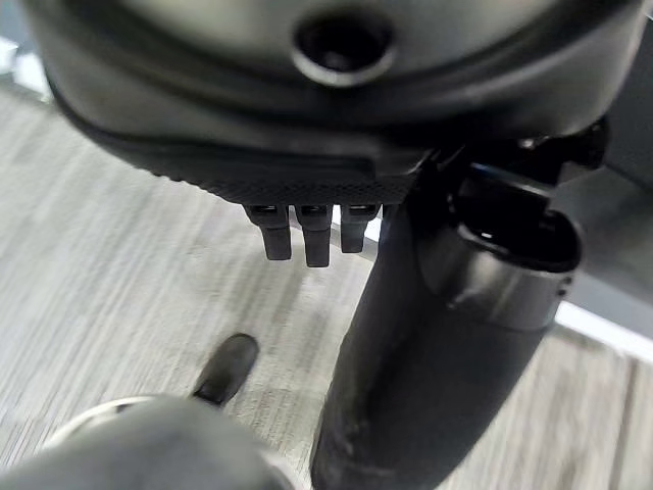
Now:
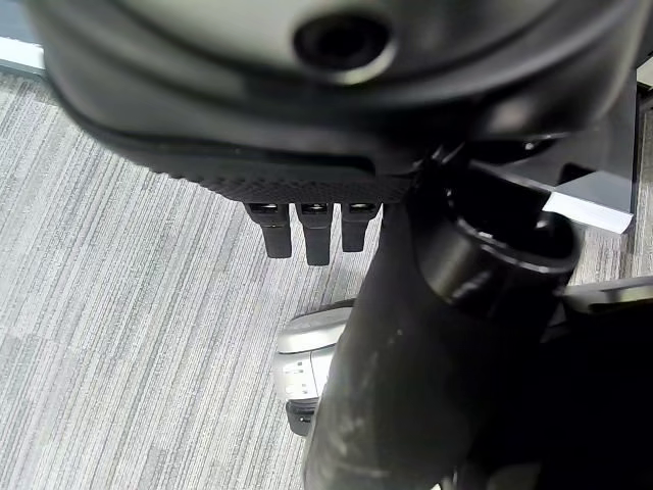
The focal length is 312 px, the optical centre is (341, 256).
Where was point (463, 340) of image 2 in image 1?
on the gripper
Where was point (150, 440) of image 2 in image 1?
out of view
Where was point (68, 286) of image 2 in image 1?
[84, 360]
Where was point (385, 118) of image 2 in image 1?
on the gripper
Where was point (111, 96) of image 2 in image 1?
on the gripper
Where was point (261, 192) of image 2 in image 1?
on the gripper
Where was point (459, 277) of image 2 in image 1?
on the gripper
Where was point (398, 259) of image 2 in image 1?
on the gripper
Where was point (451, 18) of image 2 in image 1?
on the gripper
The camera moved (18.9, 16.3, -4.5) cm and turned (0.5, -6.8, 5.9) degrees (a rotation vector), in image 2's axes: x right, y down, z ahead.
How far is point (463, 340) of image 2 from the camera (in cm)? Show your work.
Same point in image 1: it moves with the camera, so can't triangulate
Estimated depth ≈ 6.6 cm
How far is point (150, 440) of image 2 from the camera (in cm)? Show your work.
Same point in image 1: out of view, so can't triangulate
Estimated depth ≈ 59.3 cm
